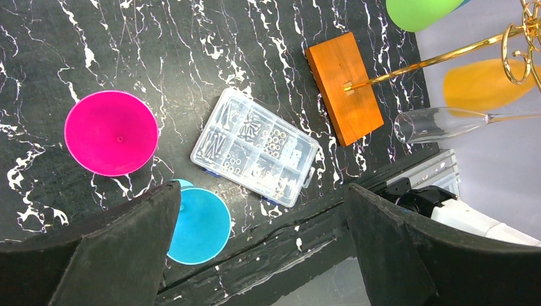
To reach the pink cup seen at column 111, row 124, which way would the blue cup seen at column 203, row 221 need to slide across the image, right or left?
left
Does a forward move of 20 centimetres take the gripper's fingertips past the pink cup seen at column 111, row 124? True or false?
true
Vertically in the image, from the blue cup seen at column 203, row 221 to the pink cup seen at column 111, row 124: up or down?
up
